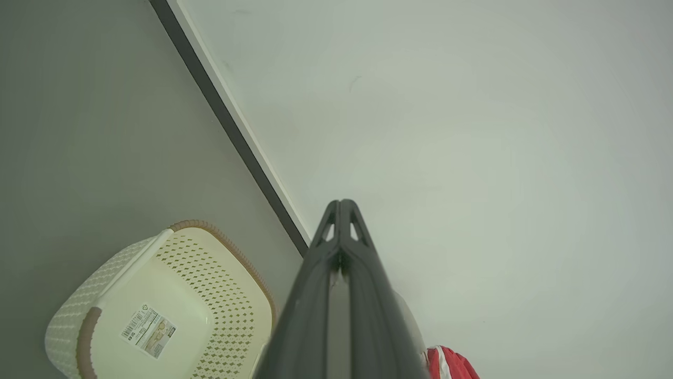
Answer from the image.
Question: What's the depth to the surface at column 315, row 17 (centimeters)? Number only.
Answer: 46.7

Question: Tell me if the surface at column 340, row 20 is nearer to the camera than 30 cm. Answer yes or no.
Answer: No

Question: What depth would a depth sensor at the camera report for the surface at column 321, row 34 (centimeters)? Number only.
Answer: 48.8

Question: Looking at this photo, is the surface at column 235, row 31 or the surface at column 256, row 96 farther from where the picture was taken?
Answer: surface at column 256, row 96

